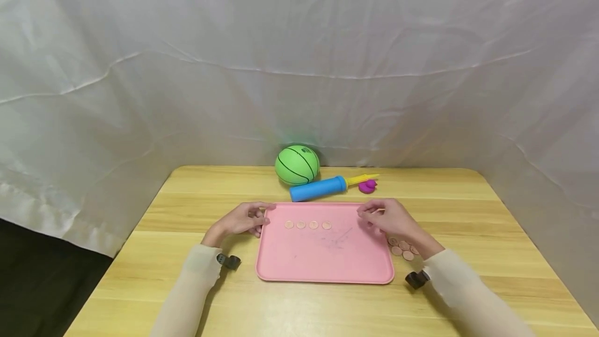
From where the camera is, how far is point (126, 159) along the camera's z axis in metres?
0.580

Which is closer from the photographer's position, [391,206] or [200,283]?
[200,283]

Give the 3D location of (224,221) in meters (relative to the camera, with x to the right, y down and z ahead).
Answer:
(-0.172, 0.136, 0.515)

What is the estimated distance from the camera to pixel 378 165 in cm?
74.4

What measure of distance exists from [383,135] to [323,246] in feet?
1.179

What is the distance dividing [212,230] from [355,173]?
18.23 inches

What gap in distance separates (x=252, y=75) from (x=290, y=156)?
0.797 ft

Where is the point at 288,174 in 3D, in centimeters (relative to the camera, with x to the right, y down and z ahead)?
(-2.9, 2.0, 62.6)

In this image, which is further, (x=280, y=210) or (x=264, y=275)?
(x=280, y=210)

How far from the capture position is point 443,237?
1.854 feet

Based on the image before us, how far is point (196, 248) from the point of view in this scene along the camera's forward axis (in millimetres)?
458

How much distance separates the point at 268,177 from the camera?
727mm

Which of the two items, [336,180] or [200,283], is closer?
[200,283]

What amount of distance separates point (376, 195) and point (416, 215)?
11.8cm

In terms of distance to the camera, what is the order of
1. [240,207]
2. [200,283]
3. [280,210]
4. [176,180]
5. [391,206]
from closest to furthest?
[200,283], [391,206], [240,207], [280,210], [176,180]

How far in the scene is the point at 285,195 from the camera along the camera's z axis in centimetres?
67.0

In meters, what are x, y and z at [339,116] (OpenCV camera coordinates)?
(0.103, -0.145, 0.567)

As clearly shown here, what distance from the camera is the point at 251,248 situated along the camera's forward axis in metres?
0.552

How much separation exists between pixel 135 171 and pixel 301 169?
45.6 cm

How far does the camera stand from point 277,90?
1.705 feet

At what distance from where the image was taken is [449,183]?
65.3 cm

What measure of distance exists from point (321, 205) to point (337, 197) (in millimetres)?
59

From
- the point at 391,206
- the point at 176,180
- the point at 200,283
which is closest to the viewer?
the point at 200,283
